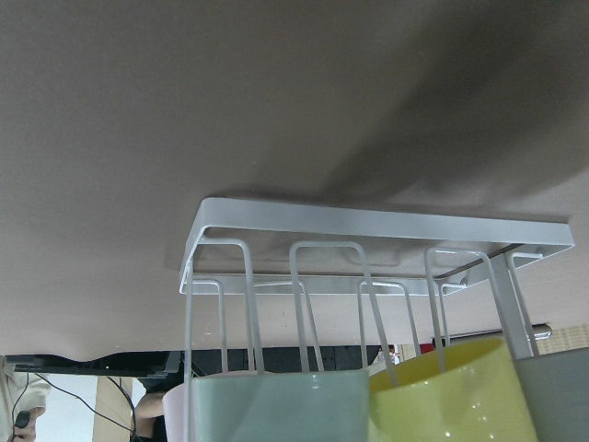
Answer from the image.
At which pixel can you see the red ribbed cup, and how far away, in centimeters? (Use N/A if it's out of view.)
N/A

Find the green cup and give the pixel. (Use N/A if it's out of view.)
(285, 409)

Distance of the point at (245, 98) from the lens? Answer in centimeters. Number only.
13.6

